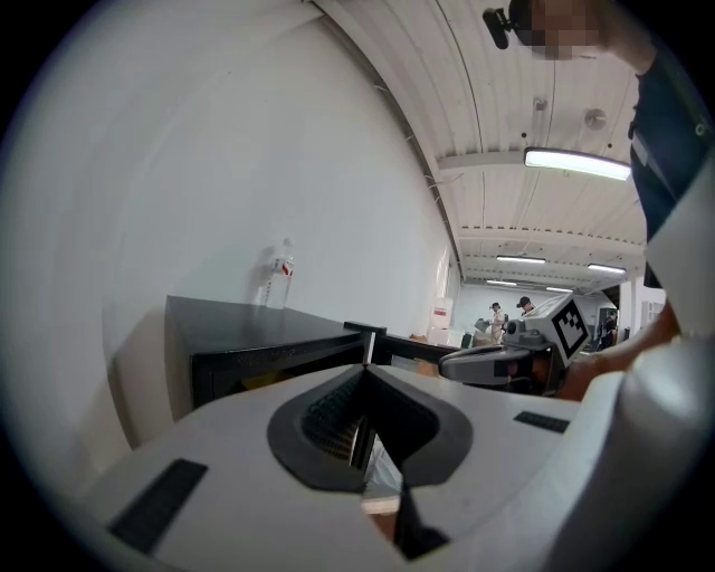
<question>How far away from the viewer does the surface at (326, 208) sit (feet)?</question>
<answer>2.3</answer>
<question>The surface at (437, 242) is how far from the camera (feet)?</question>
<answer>8.0</answer>
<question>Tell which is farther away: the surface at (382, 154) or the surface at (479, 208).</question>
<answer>surface at (479, 208)</answer>
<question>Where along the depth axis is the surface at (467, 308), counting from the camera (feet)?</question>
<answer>14.6</answer>
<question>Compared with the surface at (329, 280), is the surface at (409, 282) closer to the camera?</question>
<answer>no</answer>
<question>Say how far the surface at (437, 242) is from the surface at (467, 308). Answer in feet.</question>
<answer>10.3</answer>
